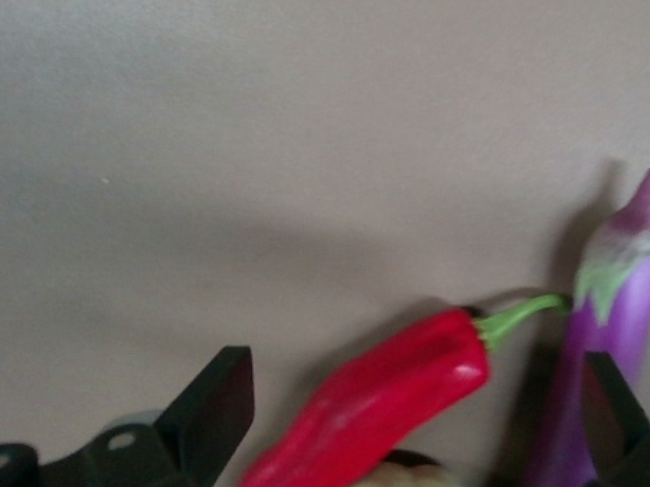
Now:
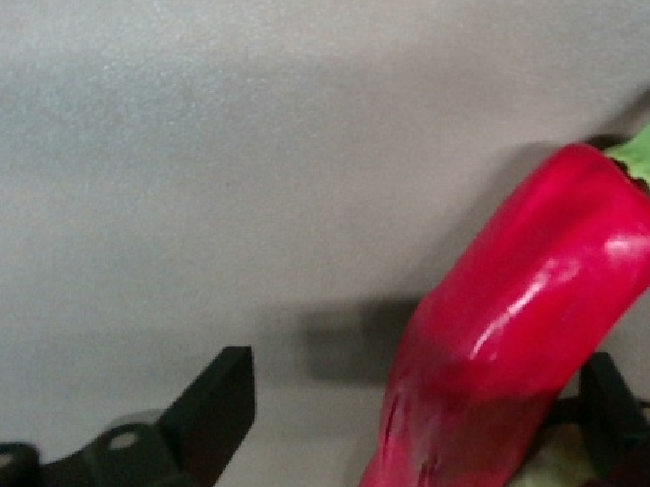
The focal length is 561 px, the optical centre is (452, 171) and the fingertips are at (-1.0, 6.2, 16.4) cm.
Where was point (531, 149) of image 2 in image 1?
[431, 299]
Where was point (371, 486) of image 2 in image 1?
[271, 459]
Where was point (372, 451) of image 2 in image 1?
[276, 439]
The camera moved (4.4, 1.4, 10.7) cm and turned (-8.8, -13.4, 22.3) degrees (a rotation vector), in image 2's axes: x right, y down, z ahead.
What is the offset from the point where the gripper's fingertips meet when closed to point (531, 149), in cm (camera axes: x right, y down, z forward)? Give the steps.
Match in image 1: (431, 299)
Lens distortion: small
Without the rotation = (431, 299) rotated by (8.8, 13.4, -22.3) degrees = (594, 188)
Parallax in x = 594 − 531 = 63 px
Pixels from centre = 594 − 452 = 142 px
Depth = (focal length × move right − pixels from centre × move ahead) ÷ parallax = (561 × 4.4 − 142 × 10.7) ÷ 63 = (2468.4 − 1519.4) ÷ 63 = 949 ÷ 63 = 15.1 cm
Right of the camera = (x − centre x) × depth ÷ focal length = (531 − 452) × 15.1 ÷ 561 = 2.1 cm
Down from the camera = (y − centre y) × depth ÷ focal length = (149 − 171) × 15.1 ÷ 561 = -0.6 cm
From the fingertips = (right, down, depth) − fingertips = (2.1, -0.6, 15.1) − (-1.0, 6.2, 16.4) = (3.1, -6.8, -1.3) cm
Is that point where the fingertips would close? no
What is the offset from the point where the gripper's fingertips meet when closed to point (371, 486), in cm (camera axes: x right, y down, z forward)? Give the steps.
Match in image 1: (271, 459)
Lens distortion: small
Without the rotation = (271, 459) rotated by (8.8, 13.4, -22.3) degrees = (507, 372)
Parallax in x = 507 − 371 = 136 px
Pixels from centre = 507 − 452 = 55 px
Depth = (focal length × move right − pixels from centre × move ahead) ÷ parallax = (561 × 4.4 − 55 × 10.7) ÷ 136 = (2468.4 − 588.5) ÷ 136 = 1879.9 ÷ 136 = 13.8 cm
Right of the camera = (x − centre x) × depth ÷ focal length = (371 − 452) × 13.8 ÷ 561 = -2.0 cm
Down from the camera = (y − centre y) × depth ÷ focal length = (486 − 171) × 13.8 ÷ 561 = 7.7 cm
From the fingertips = (right, down, depth) − fingertips = (-2.0, 7.7, 13.8) − (-1.0, 6.2, 16.4) = (-1.0, 1.5, -2.6) cm
Is that point where the fingertips would close? maybe
